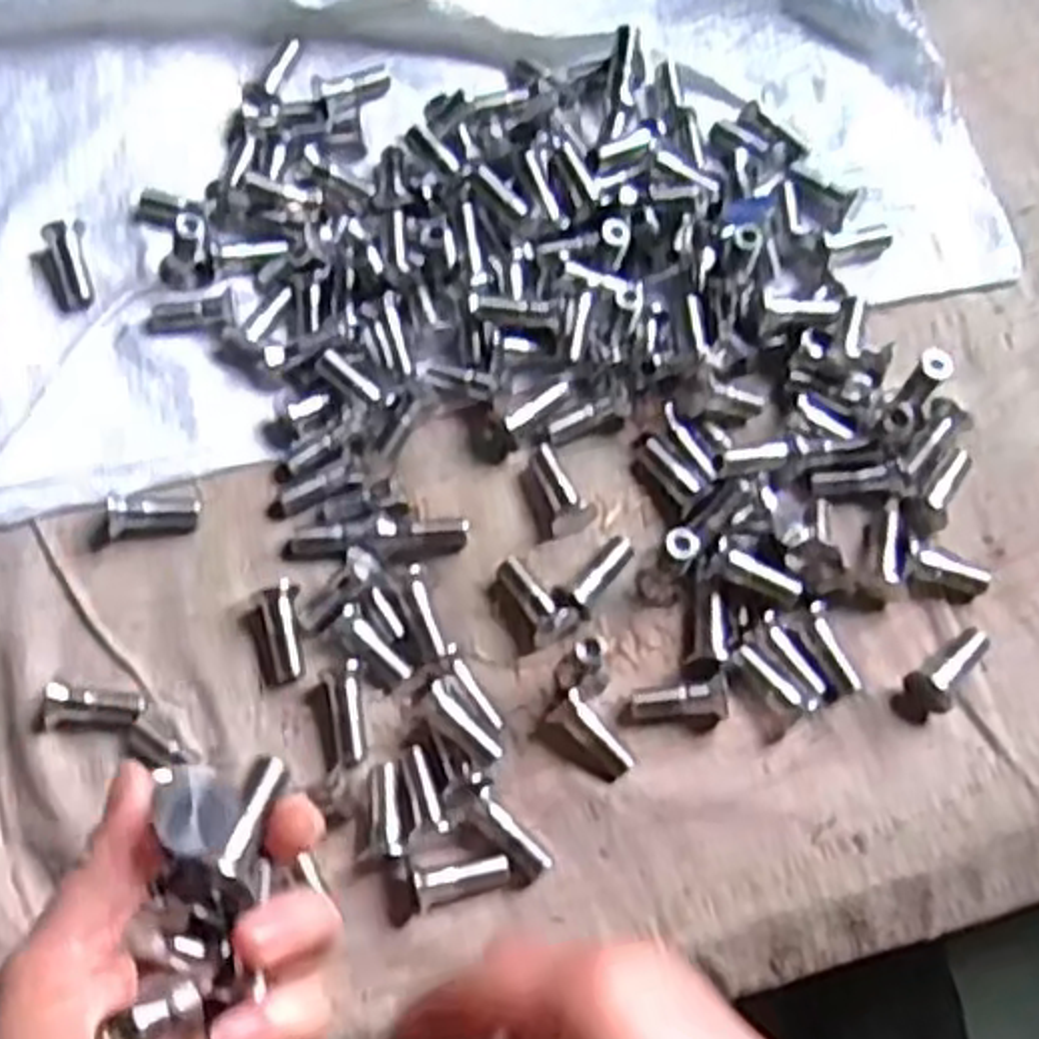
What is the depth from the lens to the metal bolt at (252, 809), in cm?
31.1
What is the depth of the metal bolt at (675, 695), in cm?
44.1
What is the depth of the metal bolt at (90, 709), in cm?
44.2
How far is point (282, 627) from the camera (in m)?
0.44
